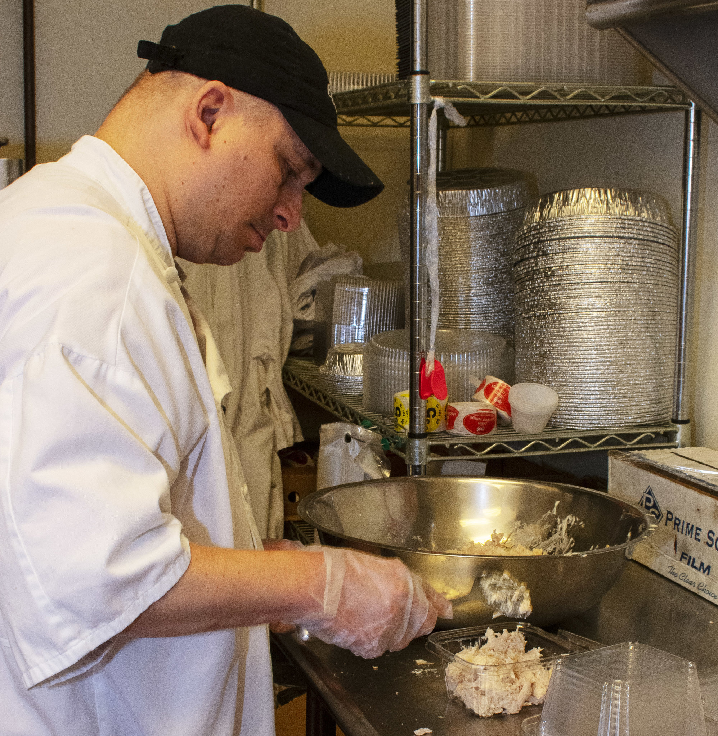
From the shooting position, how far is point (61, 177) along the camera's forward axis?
992mm

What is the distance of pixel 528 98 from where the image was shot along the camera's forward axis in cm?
161

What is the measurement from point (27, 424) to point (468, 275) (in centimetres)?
131

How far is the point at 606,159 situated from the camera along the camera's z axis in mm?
2087

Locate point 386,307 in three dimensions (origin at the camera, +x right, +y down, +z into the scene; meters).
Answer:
(0.07, -0.15, 2.27)

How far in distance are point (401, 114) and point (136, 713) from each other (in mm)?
1680

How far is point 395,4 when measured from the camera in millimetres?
2138

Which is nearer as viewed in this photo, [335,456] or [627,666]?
[627,666]

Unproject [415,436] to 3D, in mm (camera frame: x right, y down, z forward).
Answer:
(97, 117, 1597)

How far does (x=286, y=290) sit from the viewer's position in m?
2.48

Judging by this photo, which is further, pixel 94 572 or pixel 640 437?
pixel 640 437

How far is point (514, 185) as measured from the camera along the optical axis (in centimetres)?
195

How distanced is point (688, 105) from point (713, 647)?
0.95 metres

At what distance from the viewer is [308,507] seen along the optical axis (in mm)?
1392

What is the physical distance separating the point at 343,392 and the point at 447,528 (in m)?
0.69

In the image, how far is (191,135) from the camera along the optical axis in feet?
3.32

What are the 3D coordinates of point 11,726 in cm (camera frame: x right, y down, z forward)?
(-36, 37, 96)

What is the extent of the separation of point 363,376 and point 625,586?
2.52ft

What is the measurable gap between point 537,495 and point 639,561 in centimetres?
26

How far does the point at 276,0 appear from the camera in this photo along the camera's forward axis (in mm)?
2895

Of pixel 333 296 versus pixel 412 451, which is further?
pixel 333 296

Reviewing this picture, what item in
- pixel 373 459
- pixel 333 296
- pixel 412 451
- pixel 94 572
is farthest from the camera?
pixel 333 296

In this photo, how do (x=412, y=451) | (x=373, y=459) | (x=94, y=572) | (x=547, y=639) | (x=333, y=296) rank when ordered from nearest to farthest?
(x=94, y=572), (x=547, y=639), (x=412, y=451), (x=373, y=459), (x=333, y=296)
